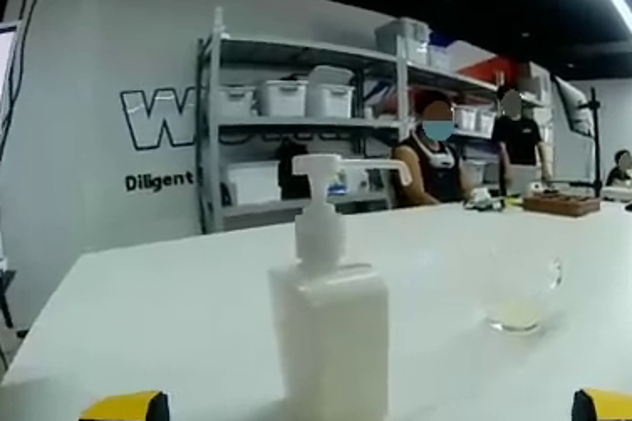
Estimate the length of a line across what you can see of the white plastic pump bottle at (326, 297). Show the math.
Physical size ≈ 7.2 cm
Opposite edges: (274, 303), (387, 292)
Size in the image = √((387 - 274)² + (303 - 292)²) = 114 px
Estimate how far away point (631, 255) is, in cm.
66.4
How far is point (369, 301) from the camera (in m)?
0.209
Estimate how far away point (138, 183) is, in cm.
204.4
